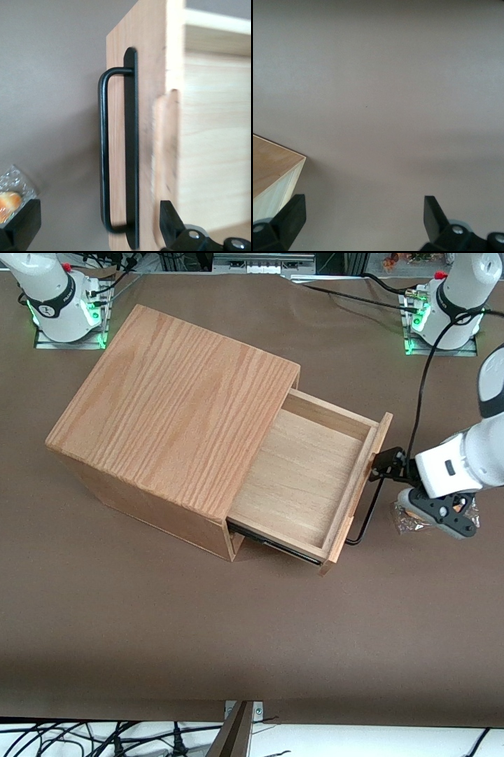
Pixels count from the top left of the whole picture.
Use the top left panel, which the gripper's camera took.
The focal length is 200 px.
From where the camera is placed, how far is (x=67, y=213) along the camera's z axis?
1.390ft

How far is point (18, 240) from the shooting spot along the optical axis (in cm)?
11.0

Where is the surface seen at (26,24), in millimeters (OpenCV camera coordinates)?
(-184, -189, 366)

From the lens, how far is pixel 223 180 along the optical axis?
1.016 ft

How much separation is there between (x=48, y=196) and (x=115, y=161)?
25.2cm

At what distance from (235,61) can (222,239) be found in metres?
0.254

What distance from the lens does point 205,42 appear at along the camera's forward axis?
0.215 metres

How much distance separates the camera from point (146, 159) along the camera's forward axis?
16.8cm

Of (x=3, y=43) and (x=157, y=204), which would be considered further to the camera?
(x=3, y=43)

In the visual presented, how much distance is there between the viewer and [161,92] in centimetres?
14.4

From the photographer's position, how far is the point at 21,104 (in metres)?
0.374

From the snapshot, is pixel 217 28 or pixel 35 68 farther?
pixel 35 68

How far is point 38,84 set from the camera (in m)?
0.383

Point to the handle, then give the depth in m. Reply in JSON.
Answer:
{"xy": [104, 157], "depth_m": 0.184}

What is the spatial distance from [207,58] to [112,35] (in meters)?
0.122

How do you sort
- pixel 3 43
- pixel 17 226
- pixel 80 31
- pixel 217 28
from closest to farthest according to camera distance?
pixel 17 226, pixel 217 28, pixel 3 43, pixel 80 31

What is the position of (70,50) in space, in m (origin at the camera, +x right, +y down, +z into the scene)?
(-0.111, -0.149, 0.401)

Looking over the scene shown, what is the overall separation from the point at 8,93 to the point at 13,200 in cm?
20.1
